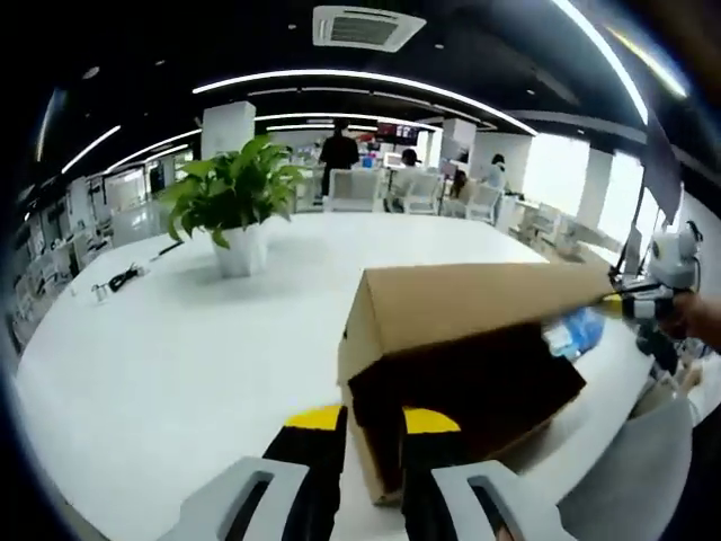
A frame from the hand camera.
I want to know how far the point at <355, 245> is from the camera. [meters]
Answer: 0.74
Where along the depth axis is the point at <181, 377>, counting from the camera? [meters]
Answer: 0.27
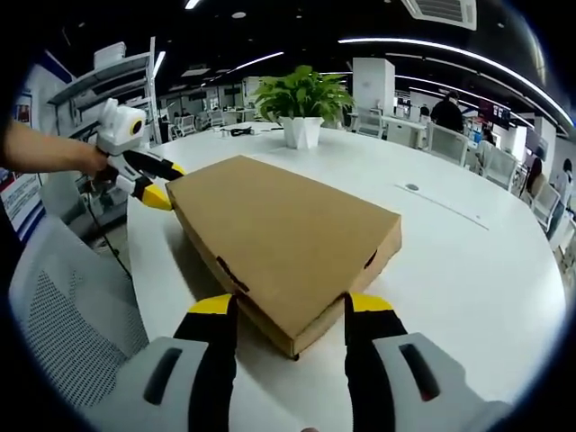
I want to know how far the point at <380, 118> is from the camera. [meters]
Answer: 2.65
Where along the depth axis is the plant @ <304, 108>, counting from the camera? [meters]
Answer: 0.60
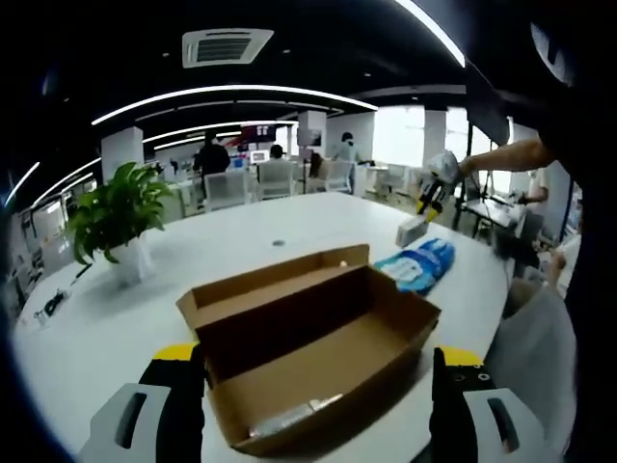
I want to know how far the shoe box @ <318, 332> is from the camera. [meters]
Answer: 0.32
Where along the depth axis is the point at <367, 174>, counting from the camera? [meters]
Answer: 4.33
